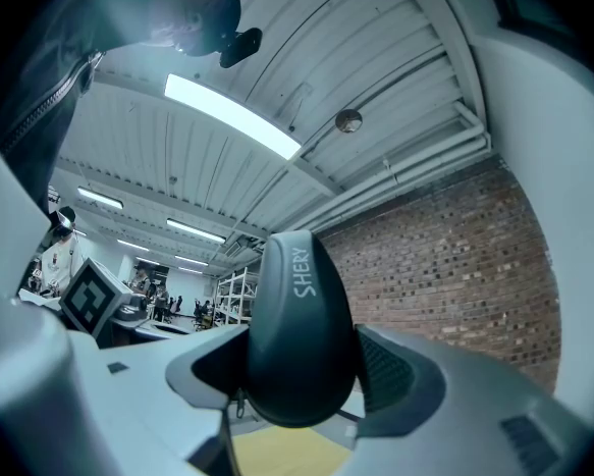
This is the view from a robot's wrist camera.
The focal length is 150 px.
What's the distance to the spot at pixel x=274, y=107 from the camera position?
A) 120 centimetres
B) 59 centimetres

A

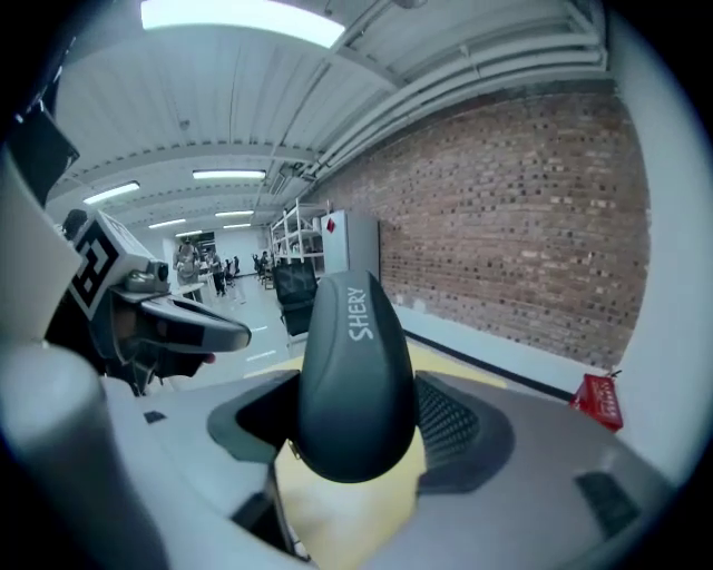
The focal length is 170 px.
What's the distance to the spot at pixel x=470, y=316 from the camera position?
A) 88 centimetres
B) 142 centimetres

B

